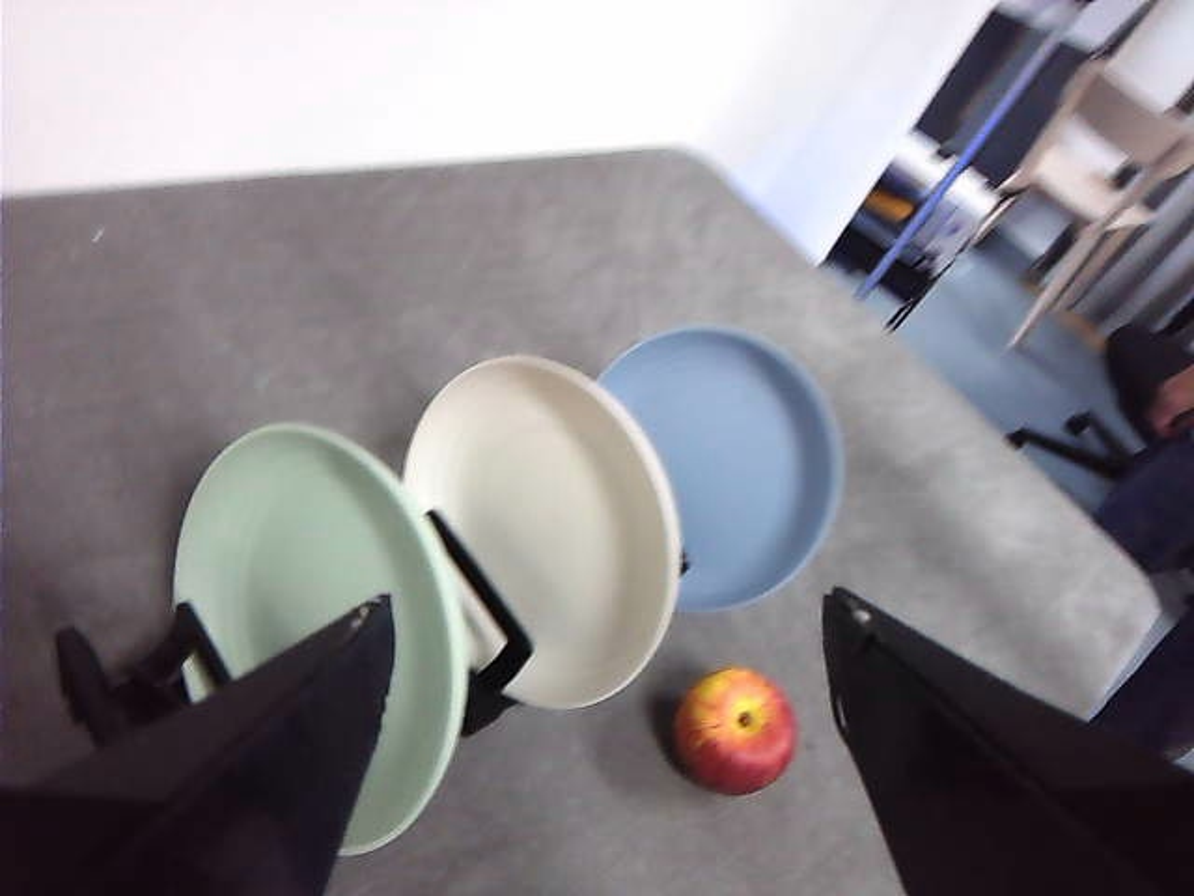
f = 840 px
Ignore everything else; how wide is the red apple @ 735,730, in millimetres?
~71 mm
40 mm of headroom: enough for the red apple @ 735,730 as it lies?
no
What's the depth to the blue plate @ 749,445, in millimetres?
~585 mm
